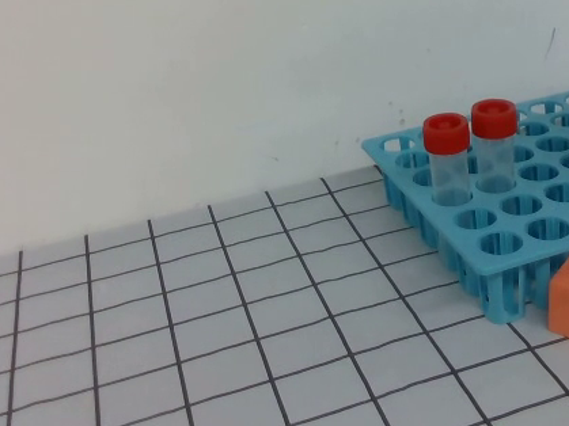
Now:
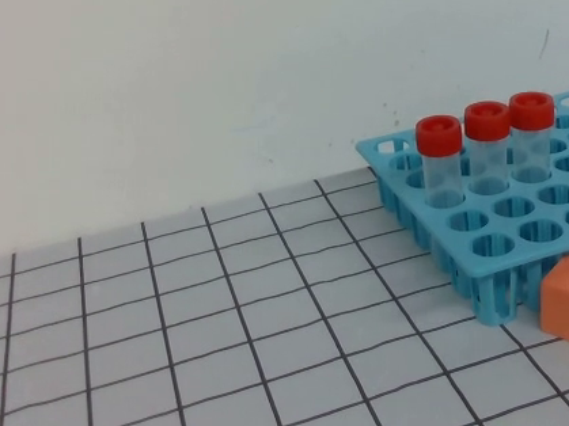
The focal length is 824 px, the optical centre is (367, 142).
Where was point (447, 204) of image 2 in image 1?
[454, 202]
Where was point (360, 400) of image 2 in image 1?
[367, 399]
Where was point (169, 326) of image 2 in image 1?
[176, 323]
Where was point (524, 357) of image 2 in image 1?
[532, 356]
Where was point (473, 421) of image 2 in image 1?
[481, 420]
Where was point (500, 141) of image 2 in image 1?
[507, 139]
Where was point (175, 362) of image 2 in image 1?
[183, 360]
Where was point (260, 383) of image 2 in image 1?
[267, 381]
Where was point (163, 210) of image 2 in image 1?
[169, 208]
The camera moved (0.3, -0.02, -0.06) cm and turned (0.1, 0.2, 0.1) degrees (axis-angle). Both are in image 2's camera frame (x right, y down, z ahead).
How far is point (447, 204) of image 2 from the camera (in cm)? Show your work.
Same point in image 1: (454, 202)
Lens distortion: small
Without the rotation = (454, 202) rotated by (-0.1, -0.2, -0.1) degrees = (451, 203)
Shift in x = 451 - 447 = 4 px, too small to triangulate
Estimated depth ≈ 53.7 cm
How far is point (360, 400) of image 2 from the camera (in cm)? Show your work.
Same point in image 1: (367, 399)
Lens distortion: small
Without the rotation = (367, 399) rotated by (-0.1, -0.2, -0.1) degrees = (365, 401)
Shift in x = 365 - 360 = 5 px, too small to triangulate
Estimated depth ≈ 45.1 cm
